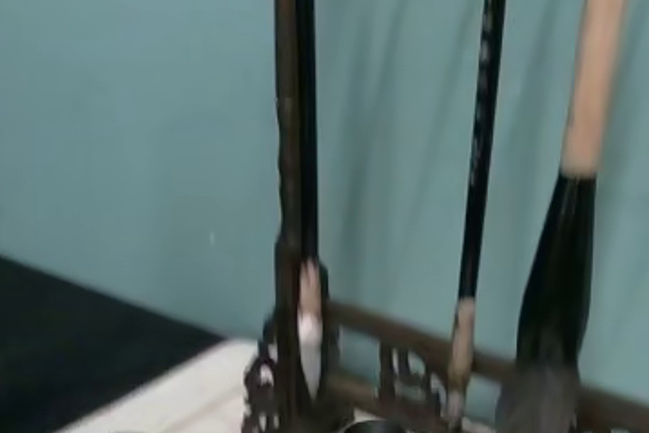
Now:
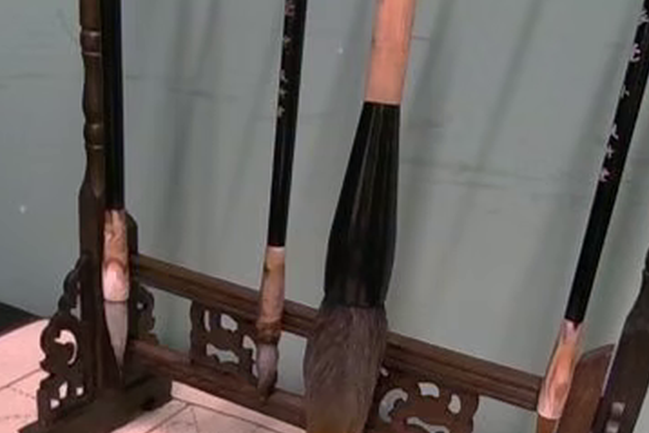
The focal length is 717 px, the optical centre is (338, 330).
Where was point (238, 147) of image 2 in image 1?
[415, 182]
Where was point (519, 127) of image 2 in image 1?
out of view
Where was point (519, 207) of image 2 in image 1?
out of view
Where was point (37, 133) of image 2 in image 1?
[224, 171]
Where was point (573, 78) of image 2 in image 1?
out of view
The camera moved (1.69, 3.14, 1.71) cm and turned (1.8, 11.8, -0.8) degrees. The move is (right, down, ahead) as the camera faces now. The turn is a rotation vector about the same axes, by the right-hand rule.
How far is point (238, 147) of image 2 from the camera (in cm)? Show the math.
In image 1: (415, 182)
Lens distortion: small
Corrected for the turn = (415, 182) rotated by (-1.8, -11.8, 0.8) degrees = (269, 206)
Shift in y = 206 - 147 = 59 px
Pixels from centre = 206 - 330 = -124 px
Depth = (focal length × move down - pixels from centre × move ahead) / shift = (717 × 3.14 - (-124) × 1.71) / 59 = (2251.38 - (-212.04)) / 59 = 2463.42 / 59 = 41.8 cm
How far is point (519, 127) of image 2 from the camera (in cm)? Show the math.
In image 1: out of view, so can't triangulate
Depth by eye ≈ 35.1 cm
